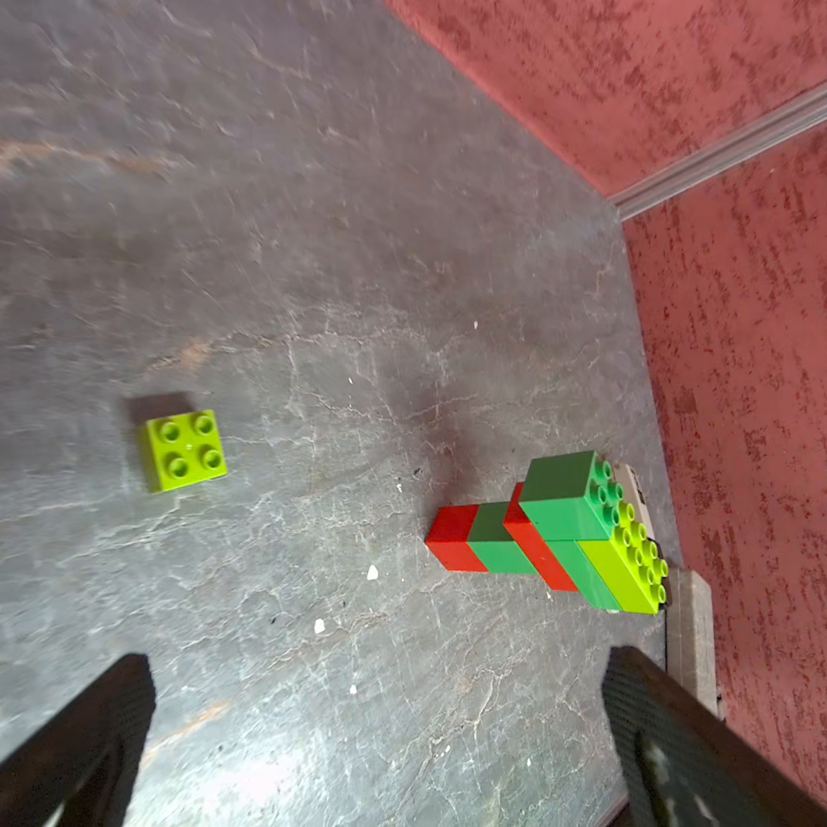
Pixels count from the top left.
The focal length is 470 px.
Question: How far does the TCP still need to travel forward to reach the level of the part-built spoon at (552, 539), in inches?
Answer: About 5.7 in.

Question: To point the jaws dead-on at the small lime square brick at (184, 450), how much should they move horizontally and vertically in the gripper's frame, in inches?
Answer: Left: 3.6 in; down: 1.1 in.

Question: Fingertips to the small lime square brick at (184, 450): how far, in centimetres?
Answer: About 15.8 cm.

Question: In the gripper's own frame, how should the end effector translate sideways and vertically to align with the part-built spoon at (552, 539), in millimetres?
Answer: Right: 99 mm; down: 94 mm.

